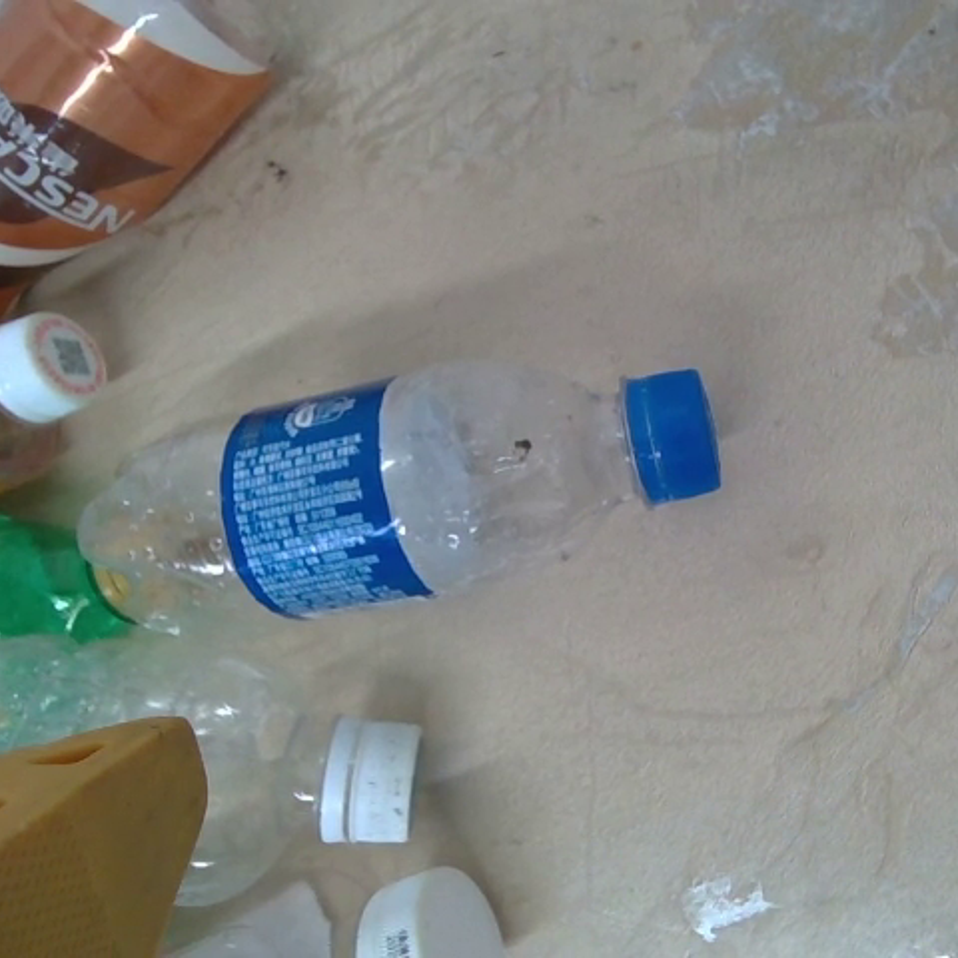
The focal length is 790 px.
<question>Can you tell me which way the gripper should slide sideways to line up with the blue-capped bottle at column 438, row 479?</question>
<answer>left</answer>
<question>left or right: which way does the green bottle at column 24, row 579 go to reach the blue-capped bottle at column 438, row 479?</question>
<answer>right</answer>
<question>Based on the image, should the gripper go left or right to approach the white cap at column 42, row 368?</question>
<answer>left</answer>
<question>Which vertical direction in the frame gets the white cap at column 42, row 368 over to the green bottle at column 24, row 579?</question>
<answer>down</answer>
